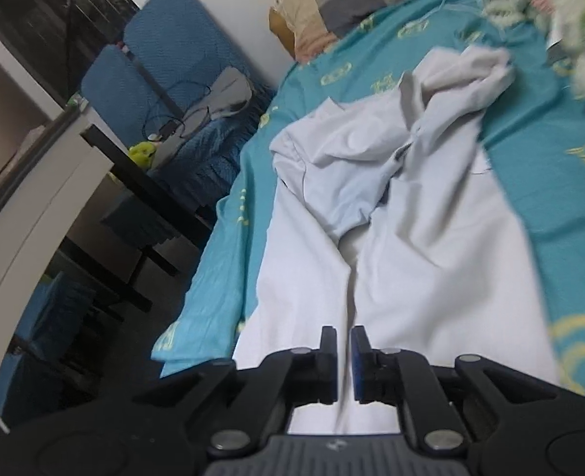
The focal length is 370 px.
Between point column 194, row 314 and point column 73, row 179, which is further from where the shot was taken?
point column 73, row 179
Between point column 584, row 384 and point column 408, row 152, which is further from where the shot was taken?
point column 408, row 152
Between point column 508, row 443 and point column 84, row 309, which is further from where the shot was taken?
point column 84, row 309
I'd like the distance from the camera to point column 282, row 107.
roughly 76.6 centimetres
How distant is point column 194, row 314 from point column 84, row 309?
roughly 147.8 centimetres
